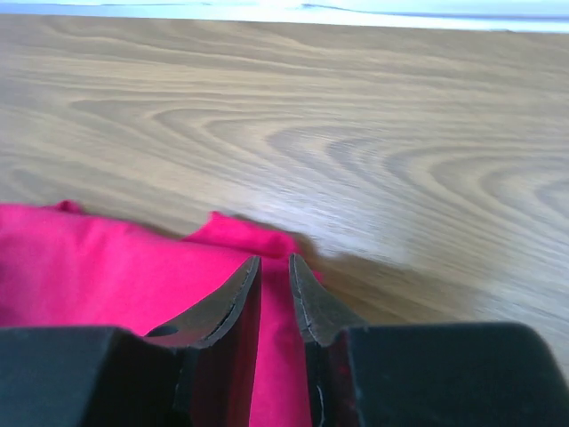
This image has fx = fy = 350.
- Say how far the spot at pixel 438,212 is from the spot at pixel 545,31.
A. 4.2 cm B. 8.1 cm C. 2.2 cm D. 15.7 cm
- B.
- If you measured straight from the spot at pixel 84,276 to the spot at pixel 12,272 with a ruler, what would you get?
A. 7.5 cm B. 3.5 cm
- A.
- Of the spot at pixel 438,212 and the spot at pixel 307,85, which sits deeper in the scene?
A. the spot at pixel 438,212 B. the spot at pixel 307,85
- B.
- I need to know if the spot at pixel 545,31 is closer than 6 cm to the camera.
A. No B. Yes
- A.
